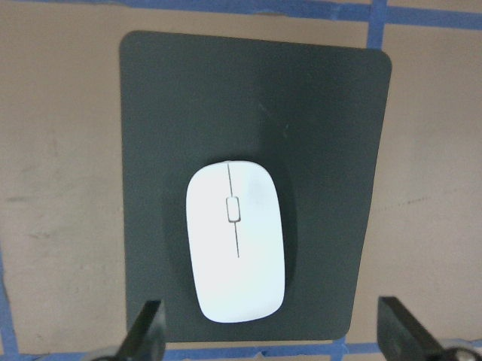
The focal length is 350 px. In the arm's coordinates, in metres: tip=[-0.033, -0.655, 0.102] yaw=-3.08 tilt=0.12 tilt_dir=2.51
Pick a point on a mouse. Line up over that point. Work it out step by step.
Mouse: at (233, 217)
Where the gripper would land: (250, 247)
Error right in the image ≈ -0.011 m
Error up in the image ≈ 0.022 m
Image right, in the arm's axes = (cos(yaw), sin(yaw)) = (cos(-3.08), sin(-3.08)) = (-0.998, -0.062)
Image up, in the arm's axes = (-sin(yaw), cos(yaw)) = (0.062, -0.998)
Move = error right × image right + error up × image up = -0.011 × (-0.998, -0.062) + 0.022 × (0.062, -0.998) = (0.012, -0.021) m
Goal = tip + move = (-0.033, -0.655) + (0.012, -0.021) = (-0.021, -0.676) m
Distance to move = √(0.012² + (-0.021)²) = 0.024 m
Lined up to begin with (within 0.02 m)? 0.024 ≥ 0.02, so no
